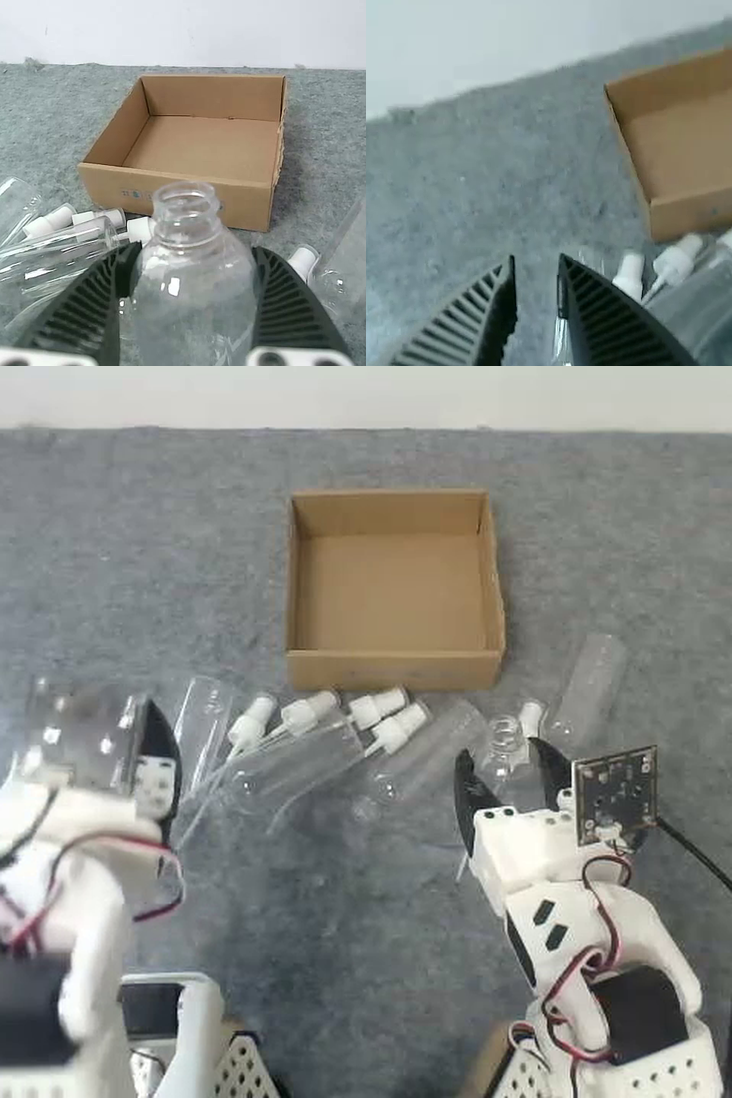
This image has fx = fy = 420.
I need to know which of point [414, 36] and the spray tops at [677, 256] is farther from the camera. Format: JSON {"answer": "point [414, 36]"}
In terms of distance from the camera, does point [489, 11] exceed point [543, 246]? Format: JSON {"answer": true}
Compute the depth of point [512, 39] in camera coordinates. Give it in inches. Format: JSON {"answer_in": 19.1}
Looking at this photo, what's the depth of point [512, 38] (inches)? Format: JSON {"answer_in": 19.1}
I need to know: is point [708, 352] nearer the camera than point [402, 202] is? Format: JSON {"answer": true}
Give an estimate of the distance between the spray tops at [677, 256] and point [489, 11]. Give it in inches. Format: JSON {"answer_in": 12.7}
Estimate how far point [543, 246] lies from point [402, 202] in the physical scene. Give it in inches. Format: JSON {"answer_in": 6.6}
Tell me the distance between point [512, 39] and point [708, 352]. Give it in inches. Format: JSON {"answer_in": 14.8}
